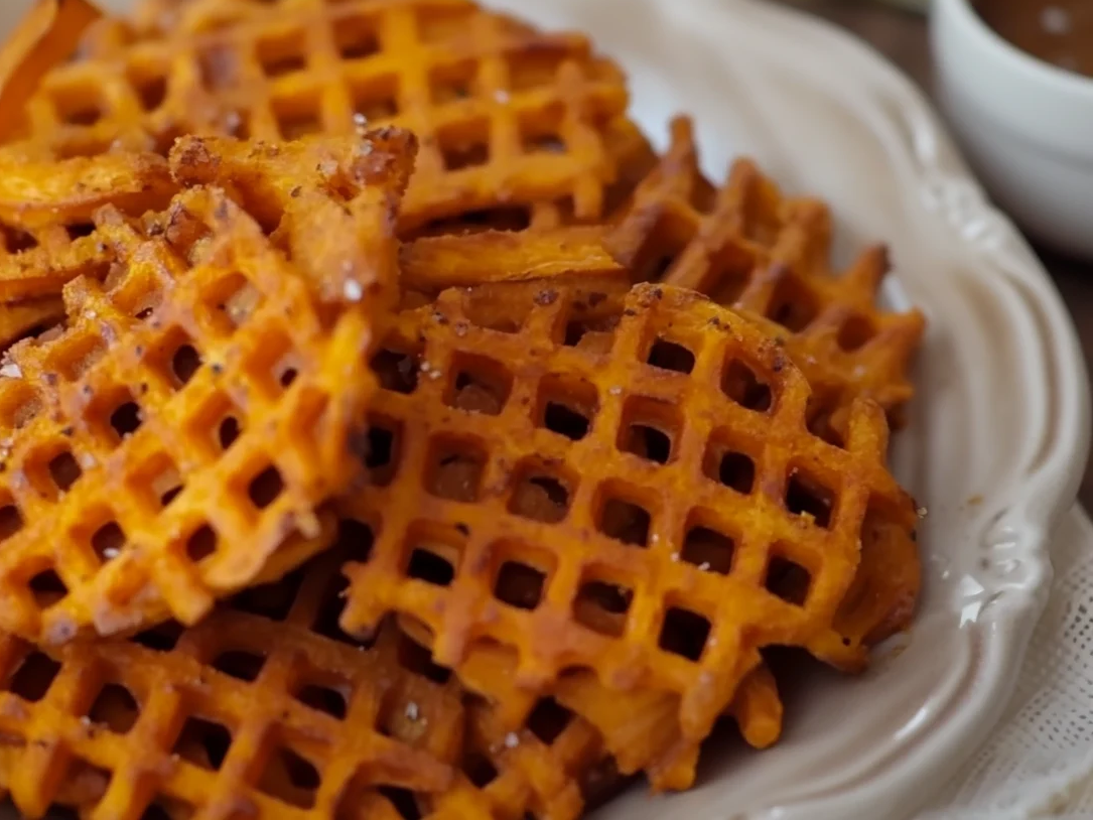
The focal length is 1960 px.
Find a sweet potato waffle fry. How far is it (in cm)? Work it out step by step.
Position in the image: (613, 497)
Opposite edges: (370, 460), (911, 525)
Size in the image = sqrt((911 - 370)**2 + (525 - 460)**2) = 545 px
True size ~ 5.2 cm
Distance from the camera = focal length * true size / size in the image = 1960 * 5.2 / 545 = 18.7 cm
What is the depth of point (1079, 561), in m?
0.202
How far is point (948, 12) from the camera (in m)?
0.247
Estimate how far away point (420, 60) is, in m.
0.226
